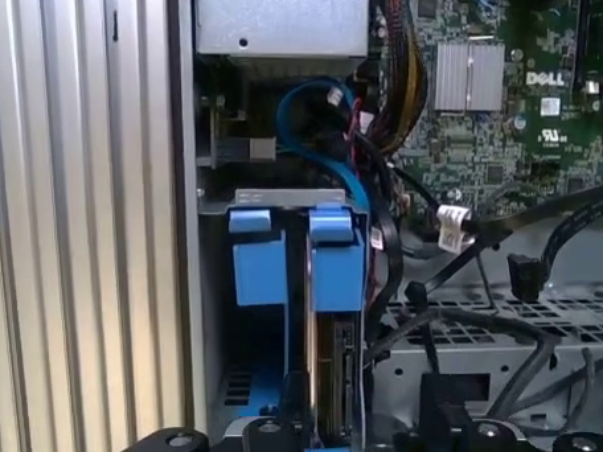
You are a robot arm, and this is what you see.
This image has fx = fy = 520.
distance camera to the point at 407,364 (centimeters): 29
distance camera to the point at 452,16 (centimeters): 33
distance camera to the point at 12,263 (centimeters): 37
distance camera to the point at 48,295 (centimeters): 37
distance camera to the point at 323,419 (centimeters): 22
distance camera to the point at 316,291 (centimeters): 21
